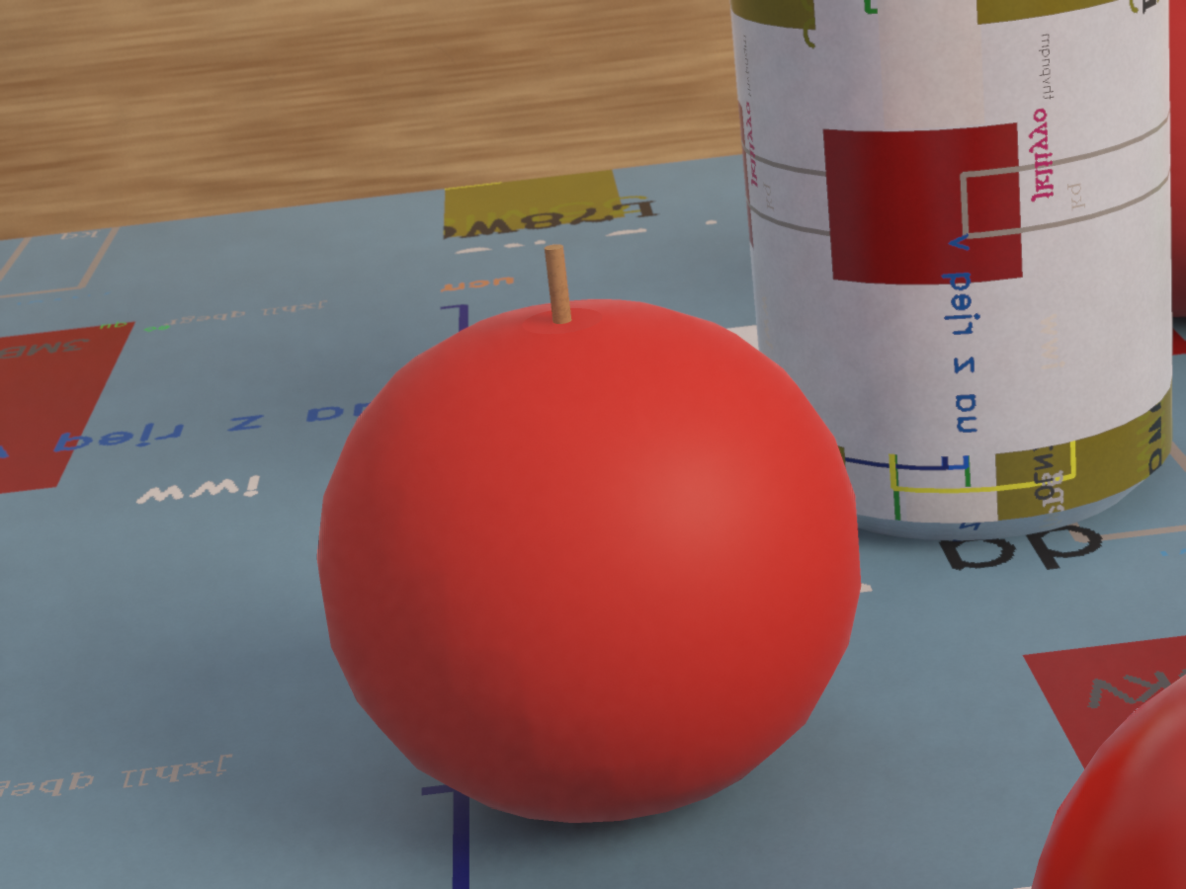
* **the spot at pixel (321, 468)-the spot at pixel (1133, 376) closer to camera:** spot at pixel (1133, 376)
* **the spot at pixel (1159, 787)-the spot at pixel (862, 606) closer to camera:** spot at pixel (1159, 787)
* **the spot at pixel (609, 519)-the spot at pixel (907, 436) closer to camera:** spot at pixel (609, 519)
